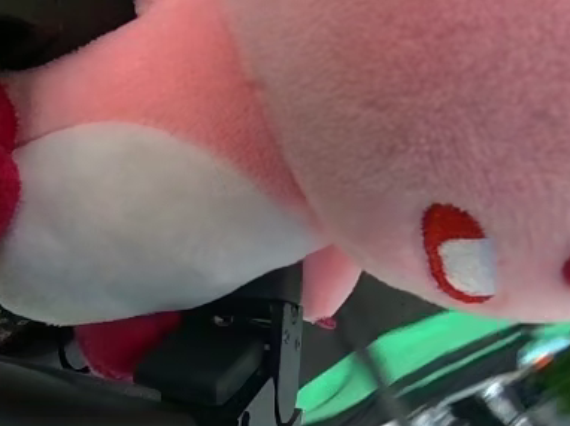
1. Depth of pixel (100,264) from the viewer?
Roughly 3.4 inches
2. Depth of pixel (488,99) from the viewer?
Roughly 2.7 inches
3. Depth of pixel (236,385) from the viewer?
Roughly 4.4 inches
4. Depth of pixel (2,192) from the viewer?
Roughly 3.0 inches
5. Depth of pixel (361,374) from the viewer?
Roughly 27.8 inches
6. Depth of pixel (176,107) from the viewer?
Roughly 3.1 inches
